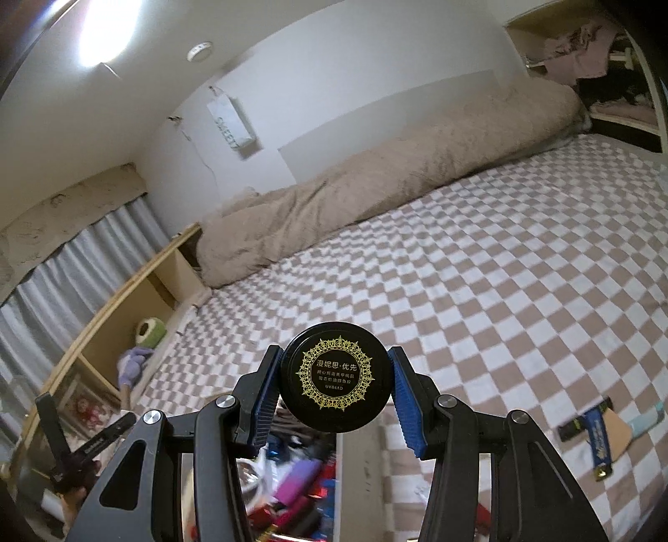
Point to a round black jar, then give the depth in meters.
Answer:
(336,384), 0.093 meters

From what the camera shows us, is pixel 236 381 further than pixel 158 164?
No

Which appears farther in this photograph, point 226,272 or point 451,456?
point 226,272

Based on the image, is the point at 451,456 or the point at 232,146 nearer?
the point at 451,456

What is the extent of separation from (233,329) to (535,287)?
30.86 inches

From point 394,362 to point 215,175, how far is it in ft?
4.625

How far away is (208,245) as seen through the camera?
42.82 inches

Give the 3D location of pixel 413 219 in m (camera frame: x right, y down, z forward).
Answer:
(0.235, -0.205, 0.747)

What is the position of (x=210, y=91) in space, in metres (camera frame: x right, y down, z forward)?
(-0.640, -0.990, 0.907)

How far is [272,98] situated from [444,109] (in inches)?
31.57

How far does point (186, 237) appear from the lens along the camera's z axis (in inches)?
44.28

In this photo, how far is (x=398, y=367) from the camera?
0.094m

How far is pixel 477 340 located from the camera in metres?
0.336

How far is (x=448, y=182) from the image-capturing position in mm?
804

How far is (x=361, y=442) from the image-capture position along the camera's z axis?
24.1cm

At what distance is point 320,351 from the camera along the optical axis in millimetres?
99

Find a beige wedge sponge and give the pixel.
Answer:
(616, 432)

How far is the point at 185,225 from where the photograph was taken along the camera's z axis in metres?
1.339

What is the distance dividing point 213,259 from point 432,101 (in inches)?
49.18
